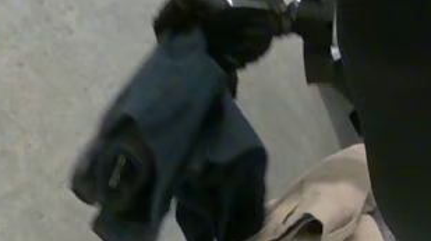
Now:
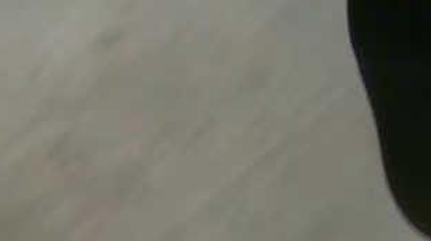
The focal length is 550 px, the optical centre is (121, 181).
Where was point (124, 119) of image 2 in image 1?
out of view
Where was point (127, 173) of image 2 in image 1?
out of view
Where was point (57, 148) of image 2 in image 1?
out of view
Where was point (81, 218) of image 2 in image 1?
out of view
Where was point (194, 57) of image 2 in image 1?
out of view
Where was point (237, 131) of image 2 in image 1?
out of view
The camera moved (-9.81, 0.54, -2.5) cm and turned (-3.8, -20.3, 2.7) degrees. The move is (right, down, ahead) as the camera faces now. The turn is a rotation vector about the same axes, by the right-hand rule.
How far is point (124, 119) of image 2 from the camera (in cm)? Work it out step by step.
In image 1: out of view, so can't triangulate
Depth by eye ≈ 73.7 cm
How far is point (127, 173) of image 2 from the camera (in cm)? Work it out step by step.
In image 1: out of view, so can't triangulate
Depth by eye ≈ 71.6 cm
